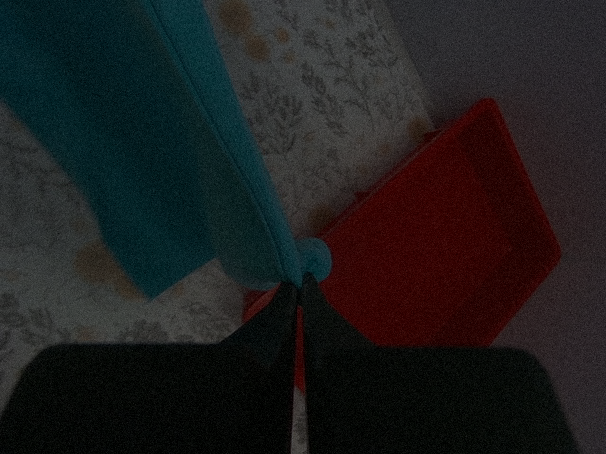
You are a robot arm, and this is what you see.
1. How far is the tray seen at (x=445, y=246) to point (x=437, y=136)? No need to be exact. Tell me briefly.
19 centimeters
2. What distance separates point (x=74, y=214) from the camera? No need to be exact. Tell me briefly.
38 centimeters or so.
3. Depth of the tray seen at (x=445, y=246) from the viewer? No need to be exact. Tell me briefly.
58 centimeters.
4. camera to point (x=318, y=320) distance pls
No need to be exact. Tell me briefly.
9 centimeters, roughly.
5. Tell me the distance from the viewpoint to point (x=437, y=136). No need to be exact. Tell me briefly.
47 centimeters or so.
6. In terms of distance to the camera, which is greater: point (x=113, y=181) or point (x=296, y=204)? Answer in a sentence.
Point (x=296, y=204) is the farther one.
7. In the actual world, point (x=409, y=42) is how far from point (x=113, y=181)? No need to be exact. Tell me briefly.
Around 43 centimeters.
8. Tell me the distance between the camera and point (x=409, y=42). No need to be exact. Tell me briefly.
53 centimeters.
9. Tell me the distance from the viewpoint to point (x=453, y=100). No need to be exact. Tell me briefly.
About 54 centimeters from the camera.
